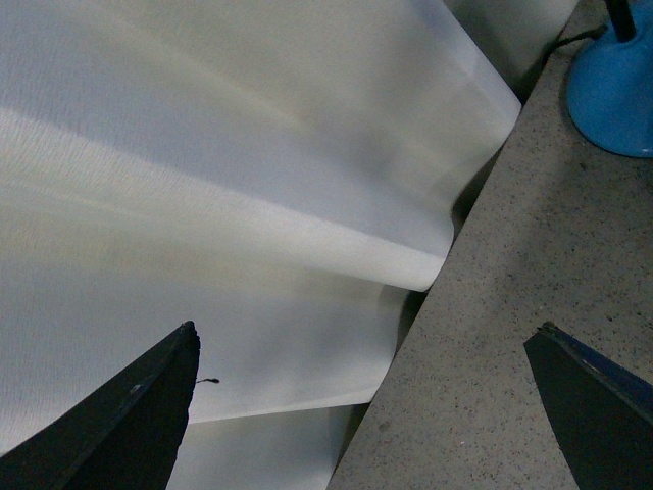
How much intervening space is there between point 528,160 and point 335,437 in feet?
1.195

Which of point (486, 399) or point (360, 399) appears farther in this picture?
point (360, 399)

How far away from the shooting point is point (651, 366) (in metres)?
0.287

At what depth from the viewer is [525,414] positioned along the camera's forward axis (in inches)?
13.21

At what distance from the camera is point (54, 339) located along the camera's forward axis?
221 mm

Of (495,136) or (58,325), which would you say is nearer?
(58,325)

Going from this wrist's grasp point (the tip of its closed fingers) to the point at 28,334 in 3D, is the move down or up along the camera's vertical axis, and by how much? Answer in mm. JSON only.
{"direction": "down", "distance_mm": 22}

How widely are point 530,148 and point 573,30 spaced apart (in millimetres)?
117

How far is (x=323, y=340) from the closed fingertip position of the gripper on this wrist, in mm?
280

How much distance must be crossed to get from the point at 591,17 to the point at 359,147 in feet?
0.809

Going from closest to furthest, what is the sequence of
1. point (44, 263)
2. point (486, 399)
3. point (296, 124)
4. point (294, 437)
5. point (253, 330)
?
point (44, 263) → point (296, 124) → point (253, 330) → point (486, 399) → point (294, 437)

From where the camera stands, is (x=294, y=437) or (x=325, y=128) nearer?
(x=325, y=128)

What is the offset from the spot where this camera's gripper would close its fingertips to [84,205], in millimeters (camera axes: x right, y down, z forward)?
(-127, -43, 96)

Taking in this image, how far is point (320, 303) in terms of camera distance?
364mm

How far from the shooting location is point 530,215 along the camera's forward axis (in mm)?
368

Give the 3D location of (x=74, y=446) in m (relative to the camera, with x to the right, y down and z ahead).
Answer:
(-0.038, 0.030, 0.061)

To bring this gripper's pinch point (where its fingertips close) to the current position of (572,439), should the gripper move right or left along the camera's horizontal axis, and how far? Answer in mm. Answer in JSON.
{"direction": "right", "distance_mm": 44}

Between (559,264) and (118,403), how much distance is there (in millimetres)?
360

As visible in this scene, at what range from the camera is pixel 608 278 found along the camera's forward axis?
0.316 metres

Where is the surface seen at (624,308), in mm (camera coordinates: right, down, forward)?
(226, 44, 304)

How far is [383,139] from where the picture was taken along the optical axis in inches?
14.49

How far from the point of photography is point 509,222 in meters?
0.380

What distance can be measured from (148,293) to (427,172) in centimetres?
30.4

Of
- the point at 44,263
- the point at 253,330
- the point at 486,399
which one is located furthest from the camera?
the point at 486,399

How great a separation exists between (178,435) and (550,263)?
0.344 meters

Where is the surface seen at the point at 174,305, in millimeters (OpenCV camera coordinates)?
(-101, 37, 272)

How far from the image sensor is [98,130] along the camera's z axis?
17.7 centimetres
